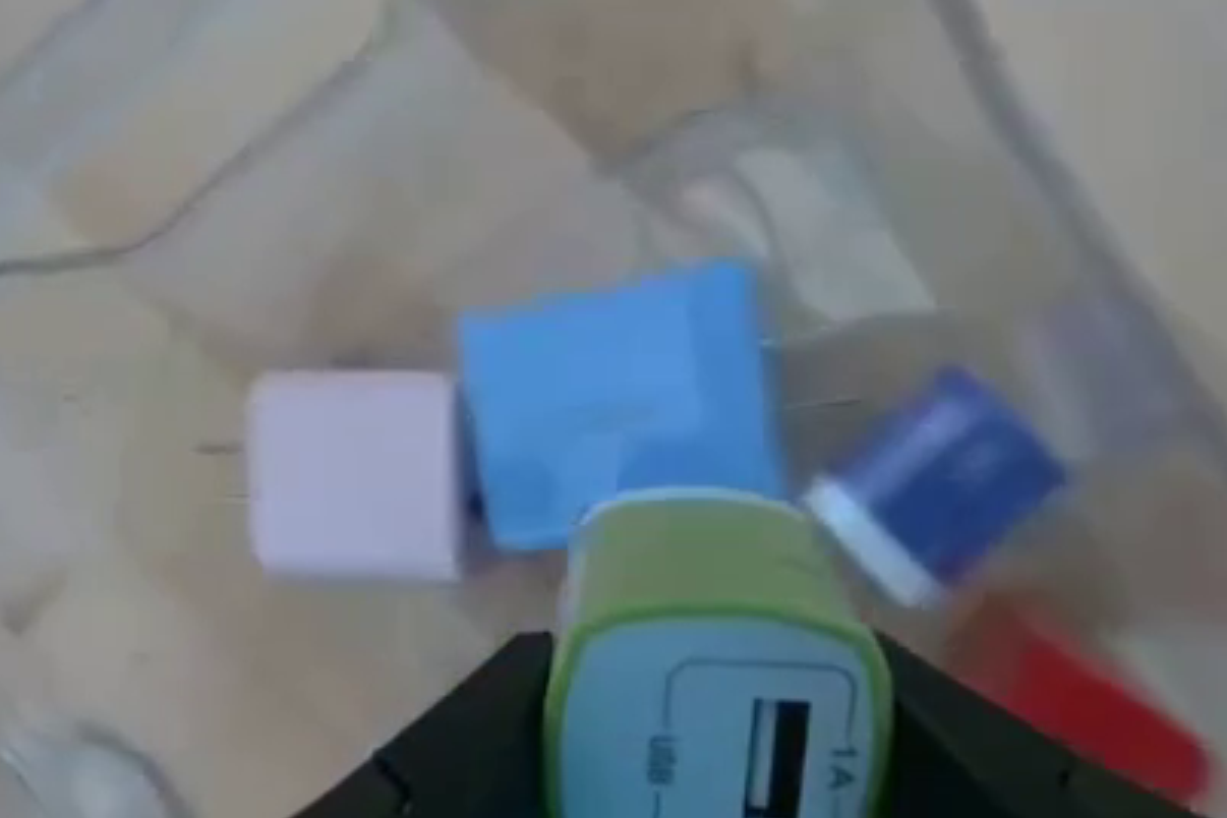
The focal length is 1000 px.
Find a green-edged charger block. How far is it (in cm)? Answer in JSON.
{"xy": [715, 731], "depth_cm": 8.2}
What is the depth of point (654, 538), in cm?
9.7
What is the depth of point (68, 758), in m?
0.26
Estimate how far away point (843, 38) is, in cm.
19.0
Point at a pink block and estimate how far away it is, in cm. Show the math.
Pixel: (358, 471)
Edge pixels: (357, 370), (357, 578)
Apparent size = 578 - 370 = 208 px
Actual size ≈ 4.1 cm
Depth = focal length · actual size / apparent size = 1000 · 4.1 / 208 = 19.7 cm
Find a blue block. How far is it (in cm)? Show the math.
Pixel: (624, 398)
Edge pixels: (468, 440), (769, 374)
Apparent size = √((769 - 468)² + (440 - 374)²) = 308 px
Actual size ≈ 5.6 cm
Depth = focal length · actual size / apparent size = 1000 · 5.6 / 308 = 18.2 cm
